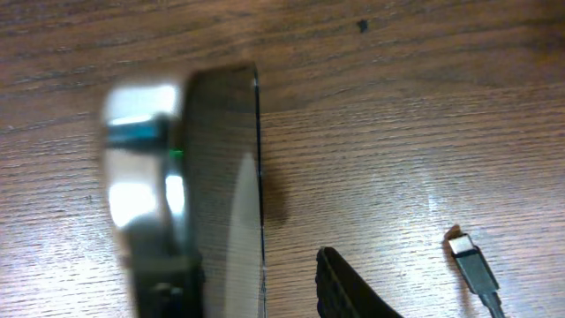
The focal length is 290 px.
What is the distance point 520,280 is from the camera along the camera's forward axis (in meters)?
0.130

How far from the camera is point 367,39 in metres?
0.093

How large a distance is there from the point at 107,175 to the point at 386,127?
0.329ft

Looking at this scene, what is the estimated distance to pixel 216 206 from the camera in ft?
0.342

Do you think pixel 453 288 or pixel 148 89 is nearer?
pixel 148 89

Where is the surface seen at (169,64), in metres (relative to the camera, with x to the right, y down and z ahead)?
(-0.036, -0.030, 0.091)

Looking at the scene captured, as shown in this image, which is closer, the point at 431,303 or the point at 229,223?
the point at 229,223

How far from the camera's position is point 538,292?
5.24 inches

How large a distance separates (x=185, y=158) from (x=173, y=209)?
2.0cm

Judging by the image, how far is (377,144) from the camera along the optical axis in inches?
4.11

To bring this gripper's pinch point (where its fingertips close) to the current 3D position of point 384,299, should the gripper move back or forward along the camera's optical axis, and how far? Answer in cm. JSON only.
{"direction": "forward", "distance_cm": 3.2}

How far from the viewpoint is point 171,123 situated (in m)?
0.095

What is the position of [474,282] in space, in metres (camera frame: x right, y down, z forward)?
(0.080, 0.051, 0.118)

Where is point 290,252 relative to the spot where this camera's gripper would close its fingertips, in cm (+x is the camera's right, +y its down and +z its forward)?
(0.4, 0.4, 2.1)

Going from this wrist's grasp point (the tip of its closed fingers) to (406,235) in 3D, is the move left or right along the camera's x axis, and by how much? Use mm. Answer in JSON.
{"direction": "right", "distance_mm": 52}

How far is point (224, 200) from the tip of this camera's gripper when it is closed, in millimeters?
29

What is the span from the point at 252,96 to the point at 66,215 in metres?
0.081

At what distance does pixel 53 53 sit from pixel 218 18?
0.170 ft

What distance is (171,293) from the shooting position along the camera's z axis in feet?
0.376

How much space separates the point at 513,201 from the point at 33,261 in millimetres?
191

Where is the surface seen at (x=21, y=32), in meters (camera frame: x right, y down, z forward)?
(-0.078, -0.038, 0.085)

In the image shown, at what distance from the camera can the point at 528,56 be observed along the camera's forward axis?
0.321 ft

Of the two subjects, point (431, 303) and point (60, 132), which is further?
point (431, 303)

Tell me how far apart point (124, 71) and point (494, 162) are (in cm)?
13.7

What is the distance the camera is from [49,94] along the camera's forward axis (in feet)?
0.298
